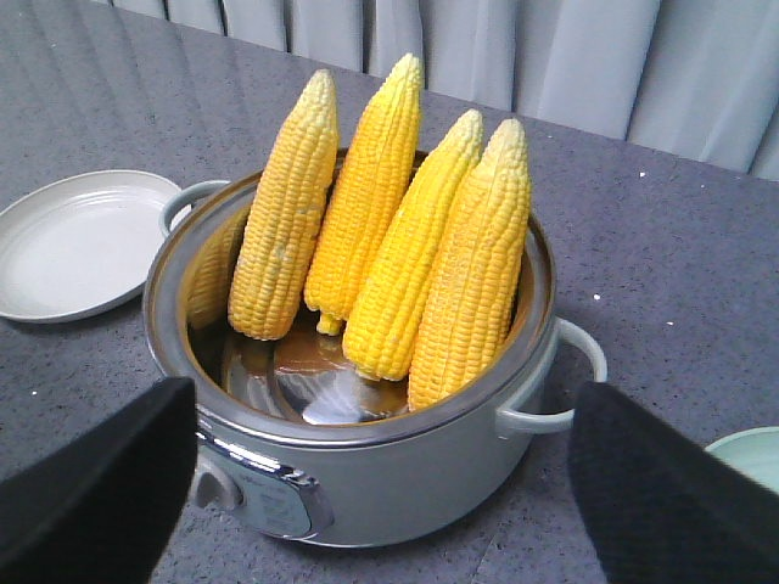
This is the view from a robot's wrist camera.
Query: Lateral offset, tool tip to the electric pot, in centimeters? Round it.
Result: 3 centimeters left
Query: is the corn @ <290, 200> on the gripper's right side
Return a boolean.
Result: false
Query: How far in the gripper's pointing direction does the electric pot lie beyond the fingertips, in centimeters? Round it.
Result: 13 centimeters
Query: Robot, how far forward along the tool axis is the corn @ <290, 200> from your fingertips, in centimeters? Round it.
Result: 28 centimeters
